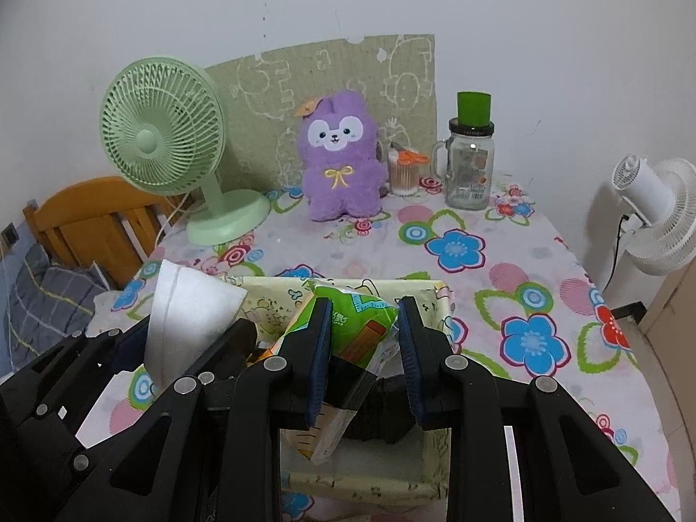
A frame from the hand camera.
Prompt: If the image is turned a quarter turn clockwise, does the purple plush toy end up lower or higher than the green lid? Answer in JSON.
Response: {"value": "higher"}

Prompt: Which way should the camera pan to push the green lid out of the frame as quickly as possible: left or right? Answer in JSON.
Response: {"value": "left"}

Prompt: Does the green lid need a bigger clear spot on the shelf than the purple plush toy before the robot sets it down? Answer in JSON.
Response: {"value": "no"}

Prompt: If your backpack had only a little room left, which would be harder to squeeze in: the green lid or the purple plush toy? Answer in JSON.
Response: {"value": "the purple plush toy"}

